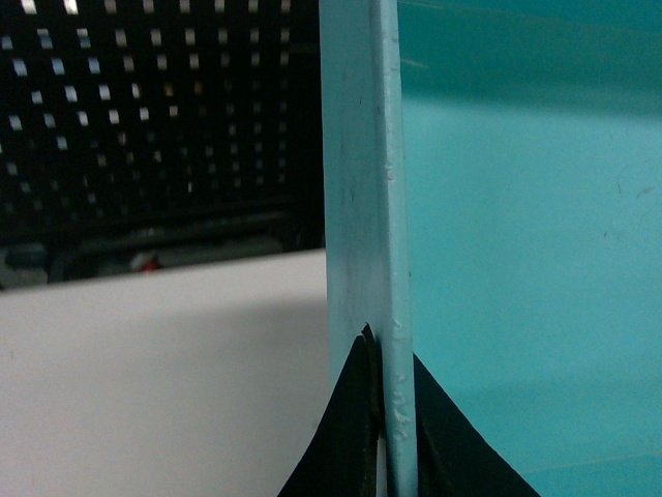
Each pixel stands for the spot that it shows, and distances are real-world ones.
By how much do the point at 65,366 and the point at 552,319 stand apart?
1.210 feet

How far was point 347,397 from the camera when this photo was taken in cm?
7.3

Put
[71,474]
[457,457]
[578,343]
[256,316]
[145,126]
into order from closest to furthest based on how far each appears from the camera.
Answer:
[457,457], [578,343], [71,474], [256,316], [145,126]

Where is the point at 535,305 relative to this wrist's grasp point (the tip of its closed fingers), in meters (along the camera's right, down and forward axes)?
(0.081, -0.001, 0.093)

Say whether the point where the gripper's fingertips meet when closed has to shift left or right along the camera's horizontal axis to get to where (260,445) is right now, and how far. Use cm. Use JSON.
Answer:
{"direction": "left", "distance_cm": 7.1}

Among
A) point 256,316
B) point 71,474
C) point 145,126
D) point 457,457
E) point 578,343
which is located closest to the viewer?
point 457,457

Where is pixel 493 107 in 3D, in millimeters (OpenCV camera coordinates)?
(73, -72, 198)

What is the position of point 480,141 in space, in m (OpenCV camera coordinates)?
(0.066, -0.055, 0.196)

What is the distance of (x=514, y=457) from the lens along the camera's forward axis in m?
0.186

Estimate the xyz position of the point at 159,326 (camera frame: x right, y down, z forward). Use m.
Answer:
(-0.168, 0.064, 0.387)

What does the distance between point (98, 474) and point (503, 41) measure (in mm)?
383

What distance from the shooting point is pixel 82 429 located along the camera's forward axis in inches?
12.59

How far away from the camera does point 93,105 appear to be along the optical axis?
520mm

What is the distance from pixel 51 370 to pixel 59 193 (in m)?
0.382

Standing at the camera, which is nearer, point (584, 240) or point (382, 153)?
point (382, 153)

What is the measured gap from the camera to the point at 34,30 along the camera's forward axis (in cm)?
45.8

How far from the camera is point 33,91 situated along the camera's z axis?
0.515 m

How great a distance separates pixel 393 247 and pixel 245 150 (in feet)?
2.051

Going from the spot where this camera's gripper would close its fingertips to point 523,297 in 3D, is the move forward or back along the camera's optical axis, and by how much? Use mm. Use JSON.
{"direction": "forward", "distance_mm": 92}

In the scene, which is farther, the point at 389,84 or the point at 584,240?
the point at 584,240

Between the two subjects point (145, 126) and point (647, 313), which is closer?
point (647, 313)

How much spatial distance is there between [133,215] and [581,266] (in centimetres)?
67.6

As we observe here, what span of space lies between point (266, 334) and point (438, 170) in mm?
246

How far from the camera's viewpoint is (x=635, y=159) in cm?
21.3

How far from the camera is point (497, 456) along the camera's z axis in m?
0.066

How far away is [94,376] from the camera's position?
1.128 ft

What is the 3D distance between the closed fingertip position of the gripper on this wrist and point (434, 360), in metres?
0.087
